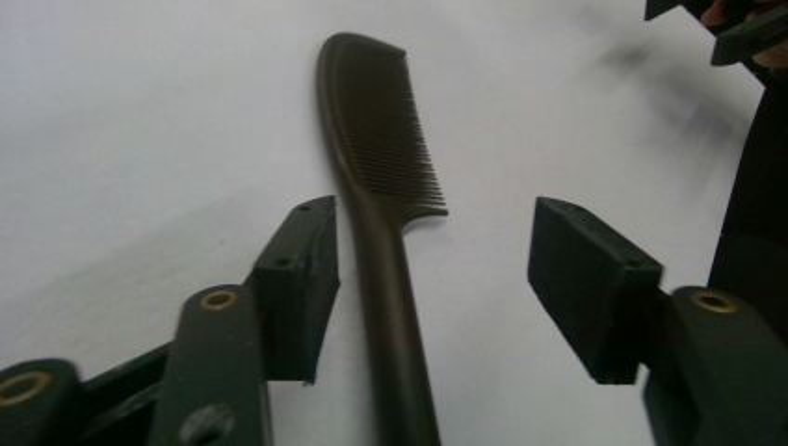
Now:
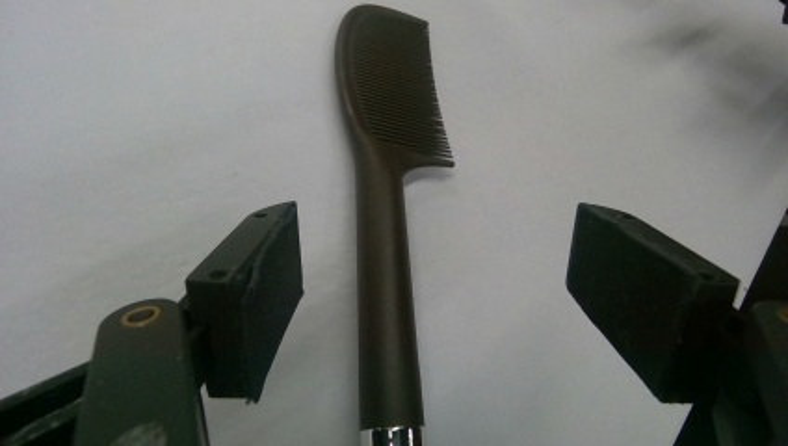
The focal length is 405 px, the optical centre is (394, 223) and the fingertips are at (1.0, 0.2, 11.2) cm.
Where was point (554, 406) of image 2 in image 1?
out of view
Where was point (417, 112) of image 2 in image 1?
[405, 156]
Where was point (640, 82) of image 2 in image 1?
[597, 103]
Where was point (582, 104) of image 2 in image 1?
[552, 131]
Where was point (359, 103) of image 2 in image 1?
[349, 150]
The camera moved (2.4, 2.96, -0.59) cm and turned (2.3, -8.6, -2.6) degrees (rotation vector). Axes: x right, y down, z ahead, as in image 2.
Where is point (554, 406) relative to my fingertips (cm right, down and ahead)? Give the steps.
Match in image 1: out of view, so can't triangulate
Depth by eye ≈ 15.1 cm
Right of the camera = (x − centre x) × depth / focal length = (554 − 394) × 15.1 / 405 = 6.0 cm
Down from the camera = (y − centre y) × depth / focal length = (406 − 223) × 15.1 / 405 = 6.8 cm
From the fingertips = (right, down, depth) − fingertips = (6.0, 6.8, 15.1) − (1.0, 0.2, 11.2) = (5.0, 6.6, 3.9) cm
Between the fingers? no
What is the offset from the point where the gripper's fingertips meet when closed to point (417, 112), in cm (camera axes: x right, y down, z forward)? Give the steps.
Match in image 1: (405, 156)
Lens distortion: small
Corrected for the turn = (405, 156) rotated by (-2.3, 8.6, 2.6) degrees = (469, 174)
Parallax in y = 174 − 112 = 62 px
Pixels from centre = 174 − 223 = -49 px
Depth = (focal length × move down − pixels from centre × move ahead) / parallax = (405 × 2.96 − (-49) × (-0.59)) / 62 = (1198.8 − 28.91) / 62 = 1169.89 / 62 = 18.9 cm
Right of the camera = (x − centre x) × depth / focal length = (417 − 394) × 18.9 / 405 = 1.1 cm
Down from the camera = (y − centre y) × depth / focal length = (112 − 223) × 18.9 / 405 = -5.2 cm
From the fingertips = (right, down, depth) − fingertips = (1.1, -5.2, 18.9) − (1.0, 0.2, 11.2) = (0.1, -5.4, 7.7) cm
Between the fingers? no
